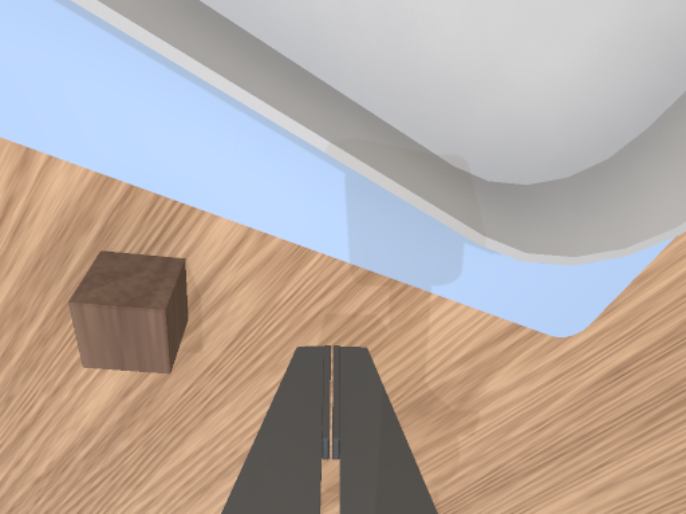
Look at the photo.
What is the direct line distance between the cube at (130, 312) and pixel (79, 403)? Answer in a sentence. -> As the crow flies, the cube at (130, 312) to pixel (79, 403) is 100mm.
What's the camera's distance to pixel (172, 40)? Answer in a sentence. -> From the viewpoint of this photo, pixel (172, 40) is 110mm away.
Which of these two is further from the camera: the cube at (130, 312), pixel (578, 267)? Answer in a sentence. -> When the cube at (130, 312) and pixel (578, 267) are compared by camera distance, the farther is pixel (578, 267).
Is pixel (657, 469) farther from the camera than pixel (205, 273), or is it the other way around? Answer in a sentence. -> Of pixel (657, 469) and pixel (205, 273), the one sitting further away is pixel (657, 469).
